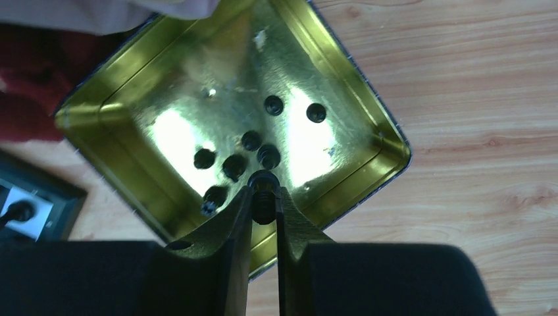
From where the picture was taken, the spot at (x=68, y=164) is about 233 millimetres away.
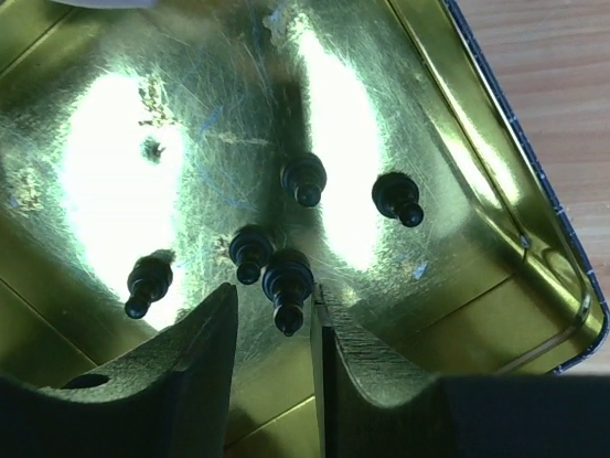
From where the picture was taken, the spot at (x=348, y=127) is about 163 millimetres away.
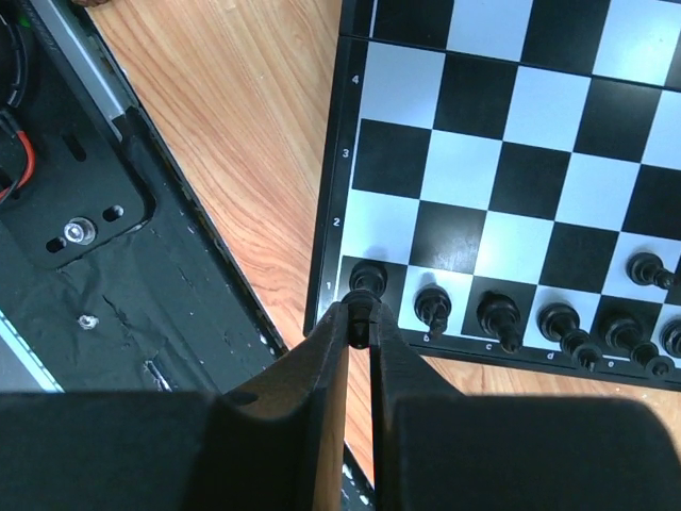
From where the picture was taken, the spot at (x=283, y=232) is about 234 millimetres away.
